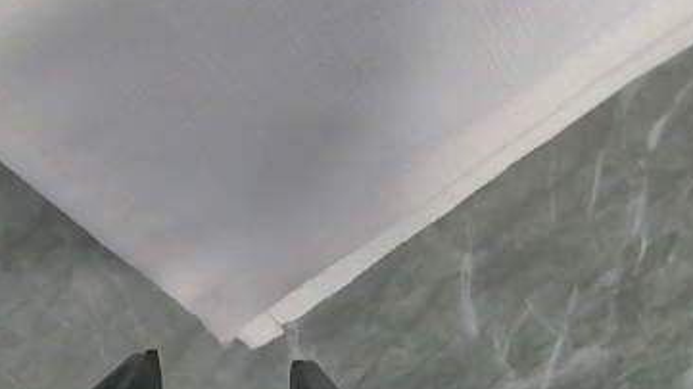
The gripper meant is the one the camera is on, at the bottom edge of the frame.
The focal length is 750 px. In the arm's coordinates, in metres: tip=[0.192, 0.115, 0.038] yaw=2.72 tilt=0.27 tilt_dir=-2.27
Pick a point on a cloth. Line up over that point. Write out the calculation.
Cloth: pixel (254, 45)
Where the gripper would land: (220, 279)
Error right in the picture ≈ 0.007 m
Error up in the picture ≈ 0.056 m
Picture right, in the arm's axes = (cos(yaw), sin(yaw)) = (cos(2.72), sin(2.72)) = (-0.912, 0.409)
Picture up, in the arm's axes = (-sin(yaw), cos(yaw)) = (-0.409, -0.912)
Move = error right · picture right + error up · picture up = 0.007 · (-0.912, 0.409) + 0.056 · (-0.409, -0.912) = (-0.029, -0.048) m
Target = tip + move = (0.192, 0.115) + (-0.029, -0.048) = (0.163, 0.067) m
Distance to move = √((-0.029)² + (-0.048)²) = 0.056 m
Already lined up (within 0.02 m)? 0.056 ≥ 0.02, so no
